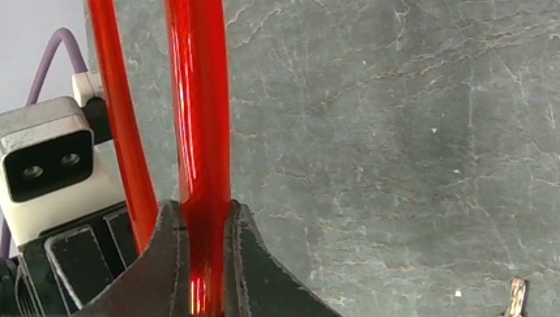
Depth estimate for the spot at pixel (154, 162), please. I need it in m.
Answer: 0.615 metres
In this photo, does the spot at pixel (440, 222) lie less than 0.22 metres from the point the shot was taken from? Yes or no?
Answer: no
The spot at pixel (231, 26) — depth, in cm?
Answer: 45.8 centimetres
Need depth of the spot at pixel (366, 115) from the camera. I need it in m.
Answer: 0.368 metres
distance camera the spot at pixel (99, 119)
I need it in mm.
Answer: 248 millimetres
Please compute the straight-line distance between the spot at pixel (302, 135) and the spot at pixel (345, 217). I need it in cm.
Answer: 6.7 centimetres
